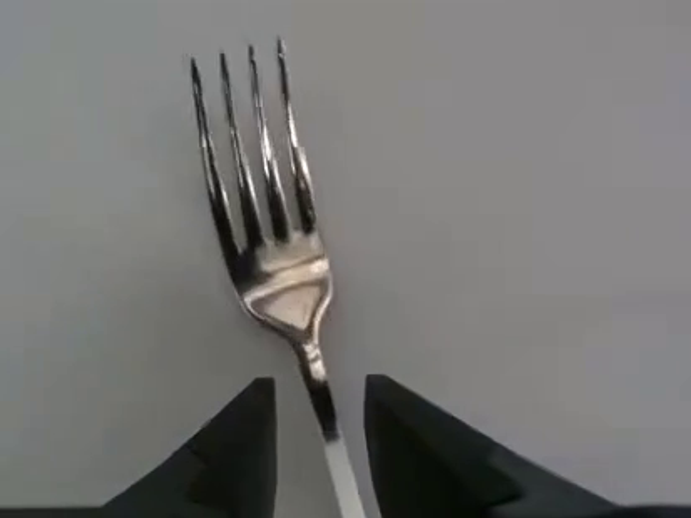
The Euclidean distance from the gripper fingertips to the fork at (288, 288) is 0.024 m.
